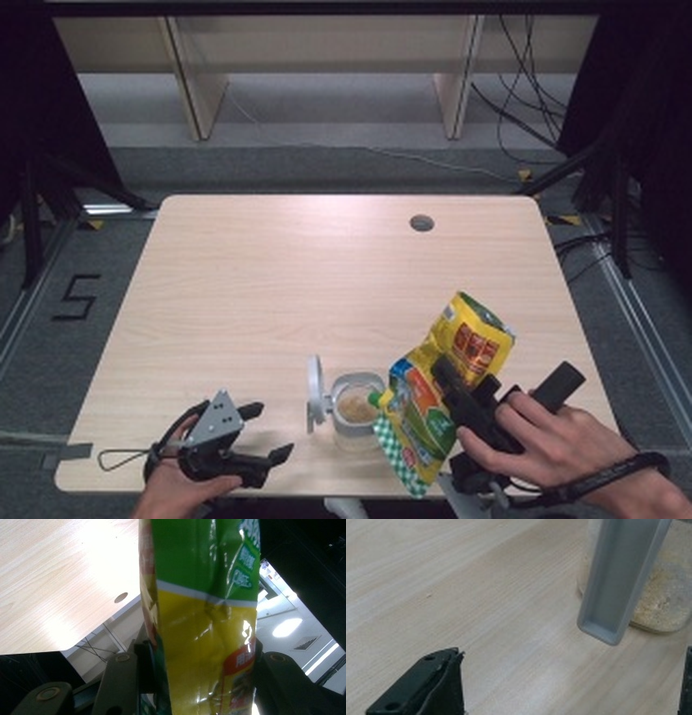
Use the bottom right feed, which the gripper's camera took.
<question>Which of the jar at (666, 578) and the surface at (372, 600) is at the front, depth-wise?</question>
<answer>the jar at (666, 578)</answer>
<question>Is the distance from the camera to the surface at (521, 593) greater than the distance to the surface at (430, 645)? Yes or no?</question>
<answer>yes</answer>
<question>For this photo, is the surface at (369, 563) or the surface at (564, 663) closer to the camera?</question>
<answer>the surface at (564, 663)</answer>
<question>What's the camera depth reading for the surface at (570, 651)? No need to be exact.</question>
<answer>around 7 inches</answer>
